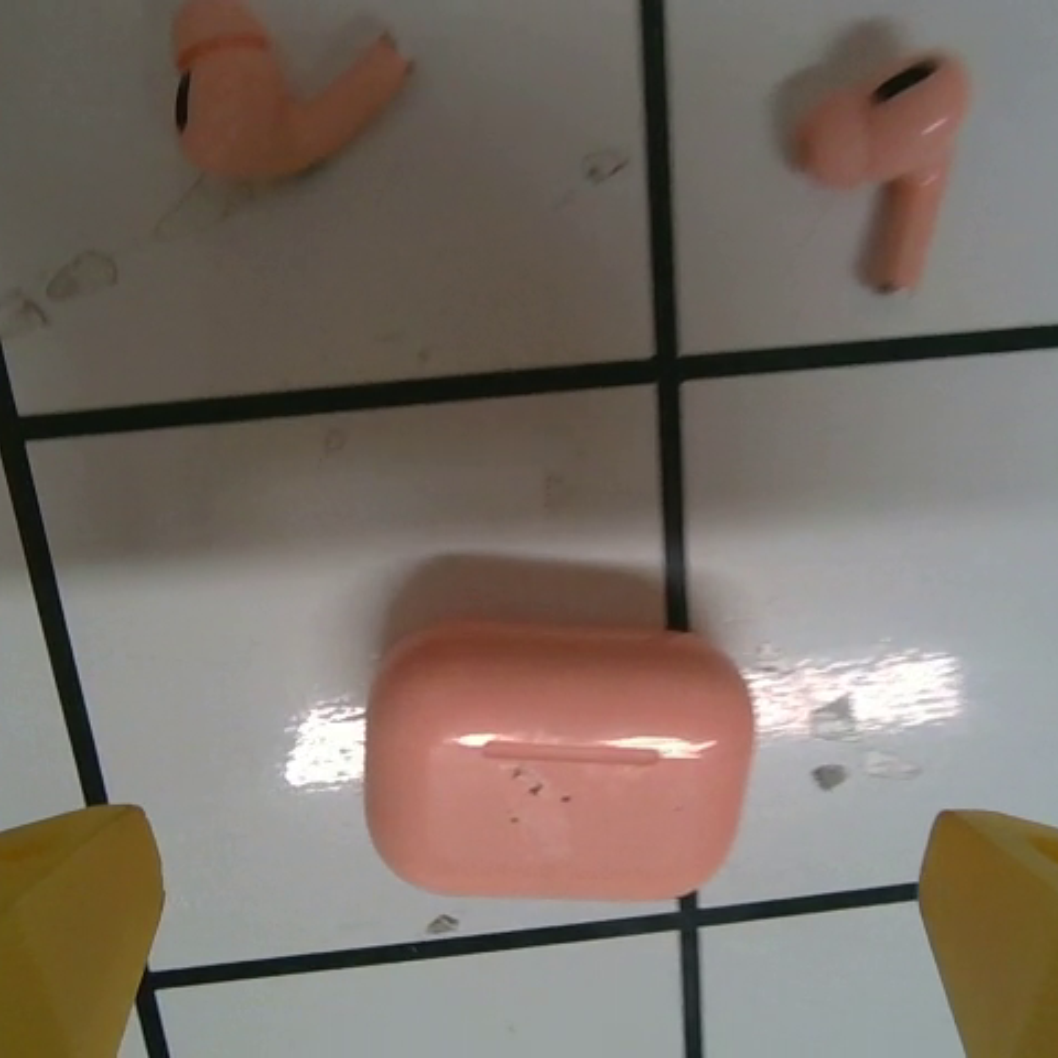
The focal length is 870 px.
[request] How wide must the gripper open to fit around the pink case at (x=547, y=761)? Roughly is fine.
[reply] roughly 0.04 metres
[request] Tell me how far into the scene the pink case at (x=547, y=761) sits, measured from the camera. Roughly is fine.
[reply] roughly 0.13 metres
[request] Can you estimate how long the pink case at (x=547, y=761) is? Roughly is fine.
[reply] roughly 0.06 metres
[request] what depth is the earbud at (x=891, y=126) at
Roughly is fine.
[reply] roughly 0.12 metres
